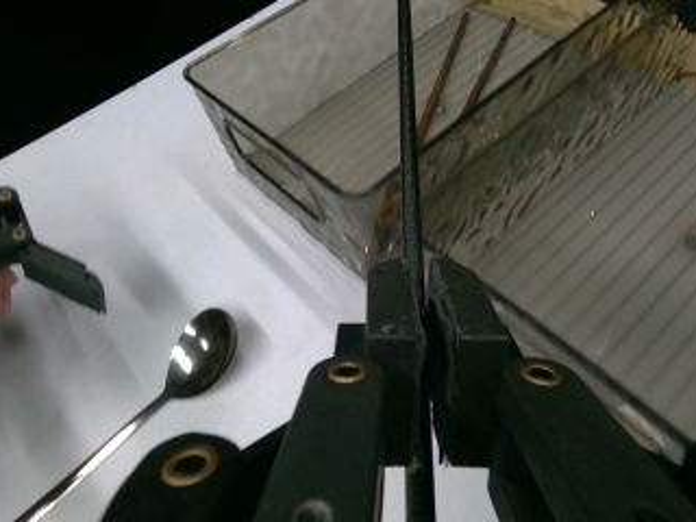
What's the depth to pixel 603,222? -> 251 millimeters
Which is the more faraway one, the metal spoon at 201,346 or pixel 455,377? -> the metal spoon at 201,346
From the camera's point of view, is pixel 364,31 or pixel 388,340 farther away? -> pixel 364,31
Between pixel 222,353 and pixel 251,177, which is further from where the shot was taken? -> pixel 251,177
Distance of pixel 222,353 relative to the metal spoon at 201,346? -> 12 millimeters
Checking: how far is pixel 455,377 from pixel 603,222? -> 220 millimeters
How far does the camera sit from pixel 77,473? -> 231 millimeters
